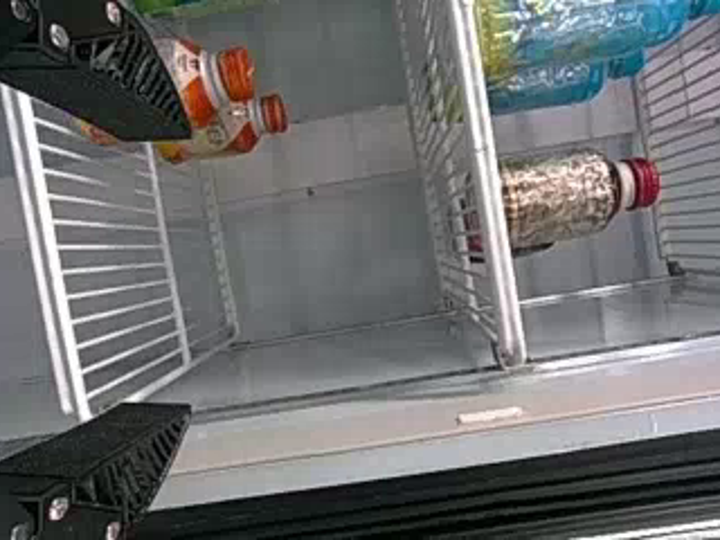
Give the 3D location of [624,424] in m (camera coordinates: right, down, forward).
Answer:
(0.133, 0.077, 0.242)

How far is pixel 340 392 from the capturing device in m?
0.345

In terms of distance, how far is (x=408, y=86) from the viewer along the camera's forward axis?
60.9cm

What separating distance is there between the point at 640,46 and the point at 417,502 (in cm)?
34.5

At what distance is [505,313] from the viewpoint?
29.1 cm

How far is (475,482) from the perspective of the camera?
0.709ft

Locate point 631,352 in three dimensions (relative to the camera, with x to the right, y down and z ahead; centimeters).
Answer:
(18.3, 5.5, 32.5)

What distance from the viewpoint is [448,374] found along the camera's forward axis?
0.341 metres

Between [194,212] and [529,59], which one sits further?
[194,212]

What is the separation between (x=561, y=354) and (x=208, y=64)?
323 mm

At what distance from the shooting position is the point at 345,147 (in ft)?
2.052

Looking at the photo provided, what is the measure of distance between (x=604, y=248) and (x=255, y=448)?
0.530 meters

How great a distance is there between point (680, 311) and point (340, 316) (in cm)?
37.5

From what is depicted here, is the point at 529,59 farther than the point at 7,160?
No

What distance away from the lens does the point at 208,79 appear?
350 mm

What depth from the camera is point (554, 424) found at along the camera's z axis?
0.806 feet

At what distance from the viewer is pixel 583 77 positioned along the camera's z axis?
447 millimetres

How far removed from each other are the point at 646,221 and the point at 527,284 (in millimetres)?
175

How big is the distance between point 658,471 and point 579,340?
172 millimetres

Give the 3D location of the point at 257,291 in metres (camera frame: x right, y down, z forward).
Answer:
(-0.134, 0.028, 0.643)

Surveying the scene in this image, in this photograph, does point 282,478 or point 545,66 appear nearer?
point 282,478

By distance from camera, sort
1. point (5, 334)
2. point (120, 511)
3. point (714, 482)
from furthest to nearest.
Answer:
1. point (5, 334)
2. point (714, 482)
3. point (120, 511)

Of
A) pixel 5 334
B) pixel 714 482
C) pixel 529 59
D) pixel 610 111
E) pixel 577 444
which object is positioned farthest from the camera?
pixel 5 334
